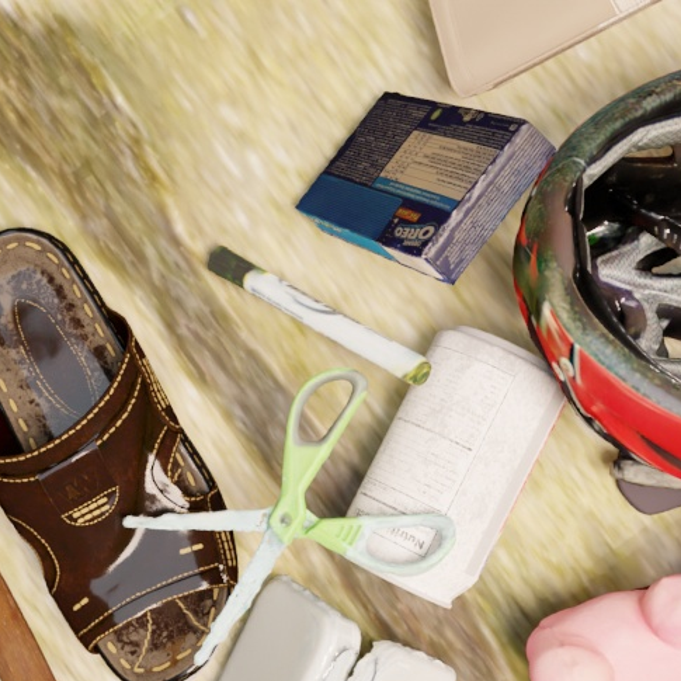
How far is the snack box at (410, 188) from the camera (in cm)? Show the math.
Edge pixels: (492, 112), (380, 256)
Actual size across the view ≈ 9.3 cm
Size in the image = √((492 − 380)² + (256 − 112)²) = 182 px
Focal length ≈ 1290 px
Distance from the camera = focal length × actual size ÷ size in the image = 1290 × 9.3 ÷ 182 = 65.9 cm
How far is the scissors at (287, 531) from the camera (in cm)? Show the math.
Edge pixels: (194, 656), (454, 522)
Actual size across the view ≈ 14.8 cm
Size in the image = √((454 − 194)² + (656 − 522)²) = 292 px
Distance from the camera = focal length × actual size ÷ size in the image = 1290 × 14.8 ÷ 292 = 65.4 cm
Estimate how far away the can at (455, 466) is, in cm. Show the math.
Edge pixels: (512, 343), (393, 584)
Actual size across the view ≈ 14.3 cm
Size in the image = √((512 − 393)² + (584 − 343)²) = 269 px
Distance from the camera = focal length × actual size ÷ size in the image = 1290 × 14.3 ÷ 269 = 68.6 cm
